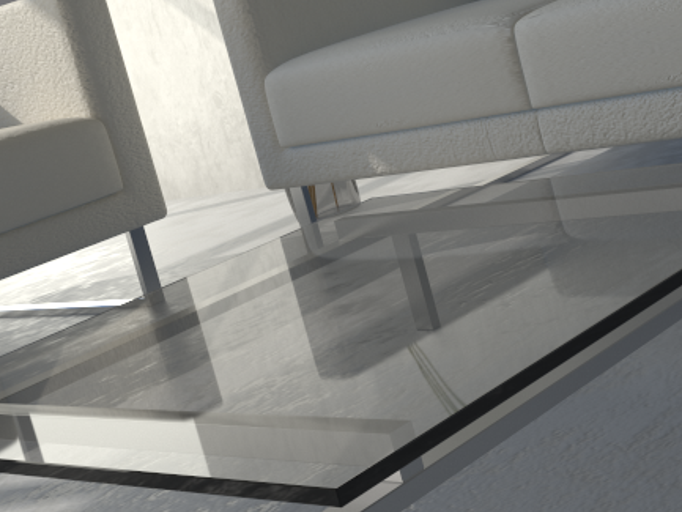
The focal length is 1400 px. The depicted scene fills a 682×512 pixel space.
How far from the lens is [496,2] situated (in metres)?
2.24

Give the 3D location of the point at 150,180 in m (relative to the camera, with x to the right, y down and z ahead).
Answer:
(-0.34, -0.14, 2.53)

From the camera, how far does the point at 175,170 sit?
4.11m

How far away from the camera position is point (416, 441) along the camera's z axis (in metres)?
0.86

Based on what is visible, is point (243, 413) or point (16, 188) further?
point (16, 188)

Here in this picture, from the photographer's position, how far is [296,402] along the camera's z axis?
101cm

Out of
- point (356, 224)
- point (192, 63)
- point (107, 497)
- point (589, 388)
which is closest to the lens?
point (589, 388)

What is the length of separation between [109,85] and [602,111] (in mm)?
941

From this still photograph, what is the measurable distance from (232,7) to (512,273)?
1343 mm

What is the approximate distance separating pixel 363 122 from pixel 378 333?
1165 mm

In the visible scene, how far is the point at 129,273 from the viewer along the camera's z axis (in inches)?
120

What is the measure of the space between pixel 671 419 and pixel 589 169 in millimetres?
1478

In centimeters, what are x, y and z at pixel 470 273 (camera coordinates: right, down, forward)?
(12, 2, 126)

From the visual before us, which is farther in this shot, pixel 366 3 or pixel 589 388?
pixel 366 3

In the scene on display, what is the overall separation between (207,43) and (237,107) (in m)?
0.19

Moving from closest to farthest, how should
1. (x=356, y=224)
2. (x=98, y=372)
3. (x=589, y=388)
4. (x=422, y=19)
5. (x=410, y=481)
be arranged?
1. (x=410, y=481)
2. (x=98, y=372)
3. (x=589, y=388)
4. (x=356, y=224)
5. (x=422, y=19)

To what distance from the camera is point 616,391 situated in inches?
56.0

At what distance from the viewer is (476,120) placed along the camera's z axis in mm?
2126

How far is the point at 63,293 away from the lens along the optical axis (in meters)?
3.01

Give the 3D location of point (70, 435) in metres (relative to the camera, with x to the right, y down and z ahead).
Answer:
(-0.20, 0.13, 1.10)

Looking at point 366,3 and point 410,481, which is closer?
point 410,481

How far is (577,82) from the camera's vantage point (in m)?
1.94

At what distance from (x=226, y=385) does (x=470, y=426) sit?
0.23 m
